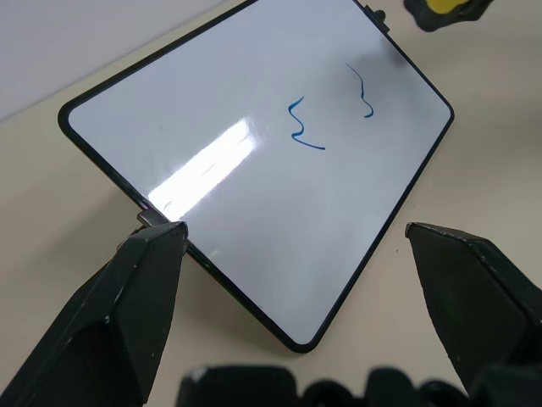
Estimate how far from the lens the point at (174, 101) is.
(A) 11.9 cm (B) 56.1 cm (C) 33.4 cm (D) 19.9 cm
D
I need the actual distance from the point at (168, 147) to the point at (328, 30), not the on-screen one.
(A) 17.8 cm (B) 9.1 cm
A
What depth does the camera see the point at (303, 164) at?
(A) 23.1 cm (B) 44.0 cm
A
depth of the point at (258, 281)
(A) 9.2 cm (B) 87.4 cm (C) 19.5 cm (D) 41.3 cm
C
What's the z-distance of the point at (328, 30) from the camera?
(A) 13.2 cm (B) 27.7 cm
B
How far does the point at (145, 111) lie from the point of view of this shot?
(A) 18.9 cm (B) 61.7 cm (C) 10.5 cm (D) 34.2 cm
A
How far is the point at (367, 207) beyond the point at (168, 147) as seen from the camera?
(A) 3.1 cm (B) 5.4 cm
B
